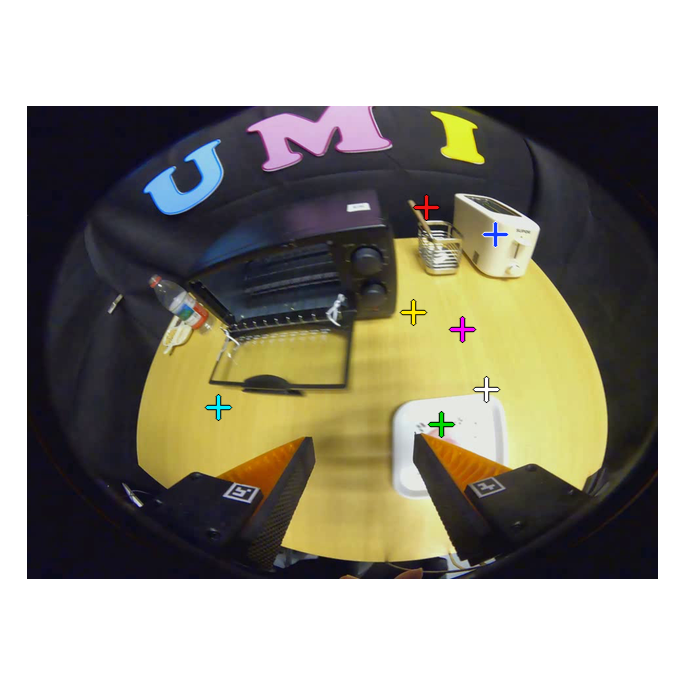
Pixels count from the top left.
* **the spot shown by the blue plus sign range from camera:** 26.7 centimeters
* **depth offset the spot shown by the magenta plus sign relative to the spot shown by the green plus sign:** 7.2 centimeters
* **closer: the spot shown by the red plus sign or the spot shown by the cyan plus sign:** the spot shown by the cyan plus sign
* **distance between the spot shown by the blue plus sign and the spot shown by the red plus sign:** 33.9 centimeters
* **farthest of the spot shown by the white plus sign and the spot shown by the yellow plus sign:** the spot shown by the yellow plus sign
